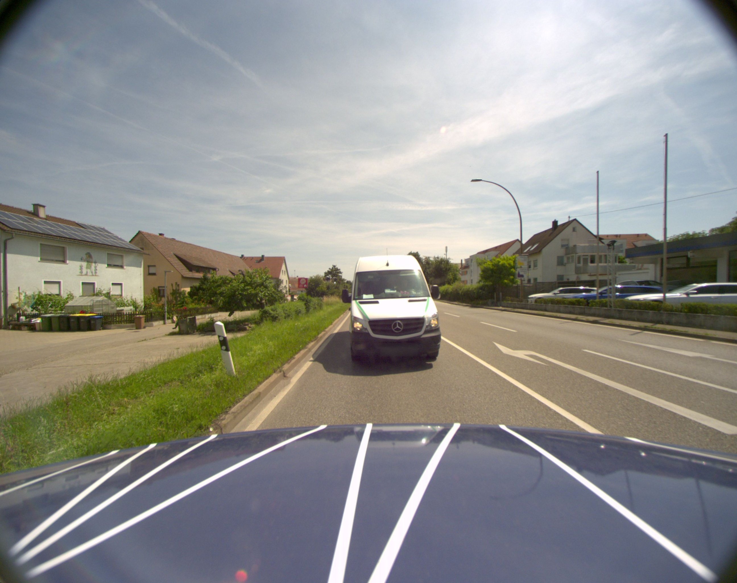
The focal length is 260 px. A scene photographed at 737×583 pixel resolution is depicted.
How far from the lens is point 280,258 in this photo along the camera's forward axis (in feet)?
232

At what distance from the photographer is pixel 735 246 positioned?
47.0ft

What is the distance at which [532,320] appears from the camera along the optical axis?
1316 centimetres

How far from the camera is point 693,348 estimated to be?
265 inches

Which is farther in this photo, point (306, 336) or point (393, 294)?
point (306, 336)

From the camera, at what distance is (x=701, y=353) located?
6.14 m

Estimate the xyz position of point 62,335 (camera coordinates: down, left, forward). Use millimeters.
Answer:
(2513, 18918, 15942)

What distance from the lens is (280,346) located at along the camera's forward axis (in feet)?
23.5

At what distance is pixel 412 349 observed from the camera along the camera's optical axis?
205 inches

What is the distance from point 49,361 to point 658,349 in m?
19.7

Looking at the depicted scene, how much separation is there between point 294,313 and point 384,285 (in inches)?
488

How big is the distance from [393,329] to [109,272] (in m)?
31.4

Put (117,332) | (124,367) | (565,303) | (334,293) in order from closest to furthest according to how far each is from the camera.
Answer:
(124,367) → (565,303) → (117,332) → (334,293)

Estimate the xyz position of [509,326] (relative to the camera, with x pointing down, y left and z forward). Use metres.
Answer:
(1.41, -6.22, 11.58)

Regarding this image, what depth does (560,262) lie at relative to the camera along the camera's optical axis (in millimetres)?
38757

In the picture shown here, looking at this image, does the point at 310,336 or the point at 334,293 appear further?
the point at 334,293

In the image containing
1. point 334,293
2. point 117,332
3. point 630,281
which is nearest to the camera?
point 117,332

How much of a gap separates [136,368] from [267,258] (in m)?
67.5

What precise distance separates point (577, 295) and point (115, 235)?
139ft

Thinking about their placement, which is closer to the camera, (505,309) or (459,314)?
(459,314)

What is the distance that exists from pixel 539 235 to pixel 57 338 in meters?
59.1

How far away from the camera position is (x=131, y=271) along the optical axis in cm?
2642

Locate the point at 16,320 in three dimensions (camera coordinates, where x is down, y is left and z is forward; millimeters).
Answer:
(1825, 24410, 17864)
